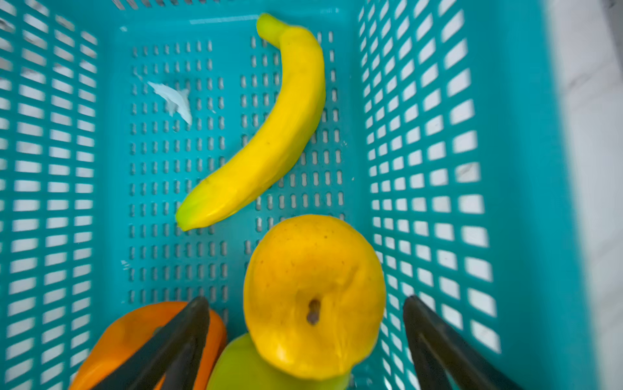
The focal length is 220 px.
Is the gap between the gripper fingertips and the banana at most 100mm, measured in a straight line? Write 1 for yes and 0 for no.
1

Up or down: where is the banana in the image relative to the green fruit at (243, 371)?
up

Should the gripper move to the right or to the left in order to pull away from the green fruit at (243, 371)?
right

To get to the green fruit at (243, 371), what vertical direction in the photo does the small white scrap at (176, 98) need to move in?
down

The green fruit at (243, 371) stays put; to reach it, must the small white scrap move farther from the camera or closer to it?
closer

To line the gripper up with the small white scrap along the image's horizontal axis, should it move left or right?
left

